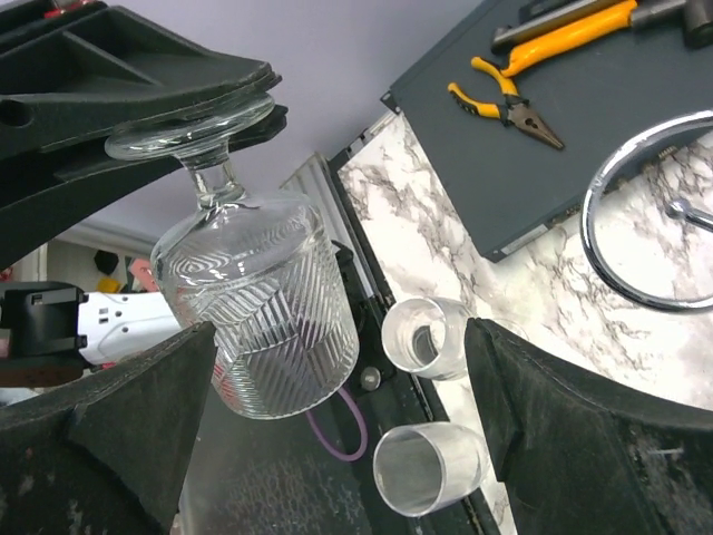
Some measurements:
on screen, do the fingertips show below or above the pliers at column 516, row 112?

below

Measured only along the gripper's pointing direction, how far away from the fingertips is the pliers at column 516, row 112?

342mm

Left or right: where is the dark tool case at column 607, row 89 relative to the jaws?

right

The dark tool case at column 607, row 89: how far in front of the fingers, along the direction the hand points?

319mm

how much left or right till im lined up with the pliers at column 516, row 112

right 173mm

